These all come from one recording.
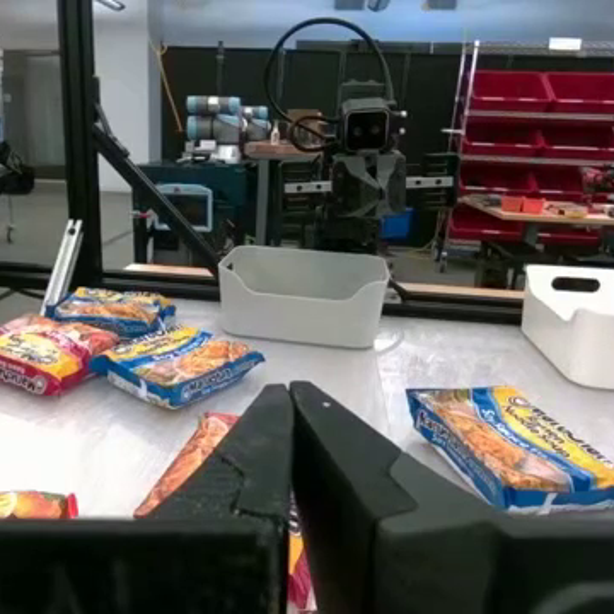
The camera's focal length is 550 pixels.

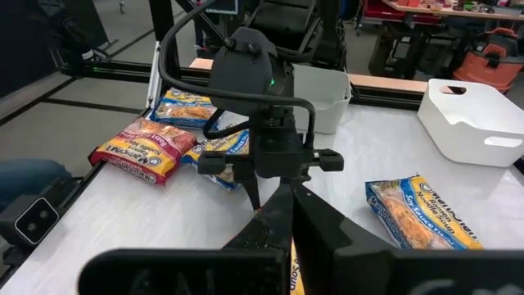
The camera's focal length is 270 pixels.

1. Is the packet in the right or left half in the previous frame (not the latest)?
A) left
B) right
B
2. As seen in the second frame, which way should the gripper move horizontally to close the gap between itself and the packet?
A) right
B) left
A
